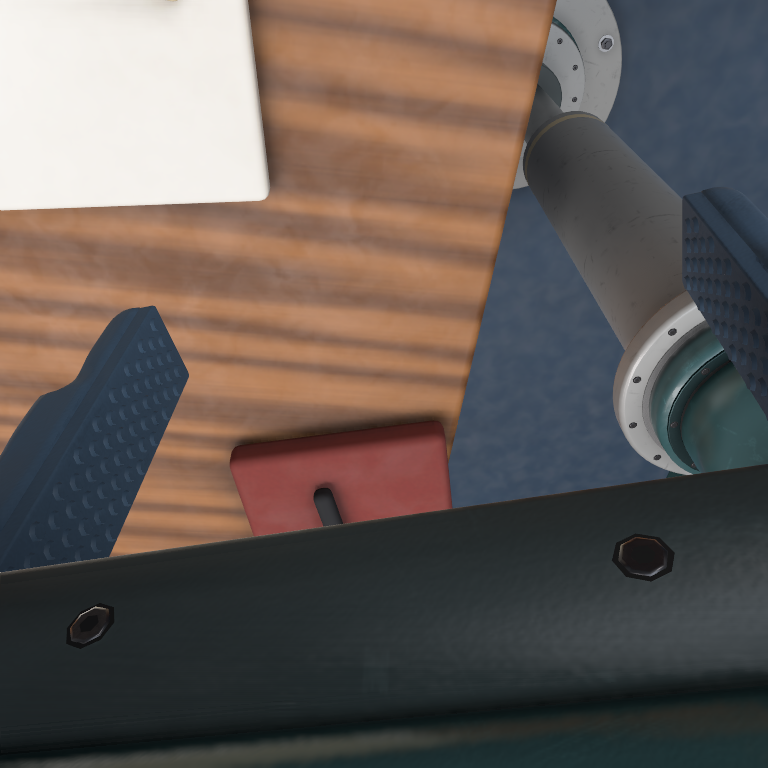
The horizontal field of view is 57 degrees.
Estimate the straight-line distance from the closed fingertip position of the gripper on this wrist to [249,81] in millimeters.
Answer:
415

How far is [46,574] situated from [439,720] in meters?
0.045

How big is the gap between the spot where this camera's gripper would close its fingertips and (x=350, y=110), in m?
0.432

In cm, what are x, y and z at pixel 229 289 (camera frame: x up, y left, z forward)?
(8.4, 13.7, 62.4)

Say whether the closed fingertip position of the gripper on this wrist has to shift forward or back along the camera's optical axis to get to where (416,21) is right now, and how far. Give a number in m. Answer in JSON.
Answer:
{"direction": "forward", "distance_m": 0.353}

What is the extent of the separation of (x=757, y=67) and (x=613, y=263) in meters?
0.917

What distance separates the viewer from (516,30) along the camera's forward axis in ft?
1.675

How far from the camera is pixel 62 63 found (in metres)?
0.489

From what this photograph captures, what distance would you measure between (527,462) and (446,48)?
1391 millimetres

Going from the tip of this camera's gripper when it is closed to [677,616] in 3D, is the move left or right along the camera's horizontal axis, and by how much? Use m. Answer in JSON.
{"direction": "right", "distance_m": 0.016}

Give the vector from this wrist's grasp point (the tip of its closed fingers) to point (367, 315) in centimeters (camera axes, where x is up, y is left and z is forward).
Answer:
(4.3, 2.1, 49.5)

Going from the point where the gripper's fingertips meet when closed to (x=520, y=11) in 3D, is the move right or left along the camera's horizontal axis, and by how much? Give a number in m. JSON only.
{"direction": "right", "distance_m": 0.091}

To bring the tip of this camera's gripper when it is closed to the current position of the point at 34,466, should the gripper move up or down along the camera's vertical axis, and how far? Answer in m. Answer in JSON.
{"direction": "down", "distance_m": 0.033}

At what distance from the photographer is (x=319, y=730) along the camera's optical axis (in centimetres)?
5.4

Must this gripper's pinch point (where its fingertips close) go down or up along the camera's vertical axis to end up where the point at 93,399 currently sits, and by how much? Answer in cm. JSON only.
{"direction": "down", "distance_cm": 2.2}

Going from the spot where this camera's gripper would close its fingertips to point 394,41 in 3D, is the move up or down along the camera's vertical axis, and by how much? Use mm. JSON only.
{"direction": "up", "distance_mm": 229}

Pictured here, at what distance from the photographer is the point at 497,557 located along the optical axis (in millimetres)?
61

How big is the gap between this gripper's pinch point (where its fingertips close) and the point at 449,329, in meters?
0.512

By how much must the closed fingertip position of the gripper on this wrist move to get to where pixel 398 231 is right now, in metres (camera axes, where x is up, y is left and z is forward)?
(0.110, -0.006, 0.447)

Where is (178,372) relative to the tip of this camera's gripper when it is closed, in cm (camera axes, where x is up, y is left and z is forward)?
(-1.7, 5.2, 0.8)
